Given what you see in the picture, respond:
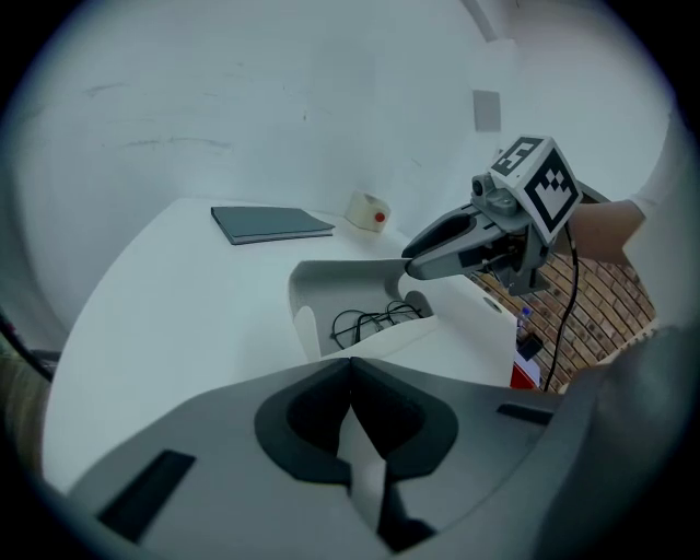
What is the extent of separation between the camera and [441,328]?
0.227m

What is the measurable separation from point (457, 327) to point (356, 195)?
515 millimetres

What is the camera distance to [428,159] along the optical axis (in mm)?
629

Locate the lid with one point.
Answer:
(334,287)

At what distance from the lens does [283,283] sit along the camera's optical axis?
0.194m

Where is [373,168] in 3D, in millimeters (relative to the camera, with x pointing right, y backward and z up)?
(83, -541, 406)

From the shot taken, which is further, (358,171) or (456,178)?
(456,178)

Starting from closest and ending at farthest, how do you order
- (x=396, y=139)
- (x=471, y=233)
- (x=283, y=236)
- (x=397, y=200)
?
1. (x=471, y=233)
2. (x=283, y=236)
3. (x=396, y=139)
4. (x=397, y=200)

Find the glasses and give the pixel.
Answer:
[376,318]

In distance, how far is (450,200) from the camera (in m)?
0.851

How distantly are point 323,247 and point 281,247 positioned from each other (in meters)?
0.083

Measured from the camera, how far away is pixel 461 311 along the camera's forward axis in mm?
299

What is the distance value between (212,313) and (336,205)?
53.1cm

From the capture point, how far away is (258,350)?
0.389 ft

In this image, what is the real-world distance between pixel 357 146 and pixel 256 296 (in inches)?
22.13

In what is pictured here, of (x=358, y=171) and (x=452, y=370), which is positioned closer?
(x=452, y=370)

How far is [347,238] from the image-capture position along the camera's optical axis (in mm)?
405

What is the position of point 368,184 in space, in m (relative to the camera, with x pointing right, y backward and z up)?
(0.064, -0.571, 0.357)

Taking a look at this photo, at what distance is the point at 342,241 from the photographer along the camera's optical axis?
1.255ft
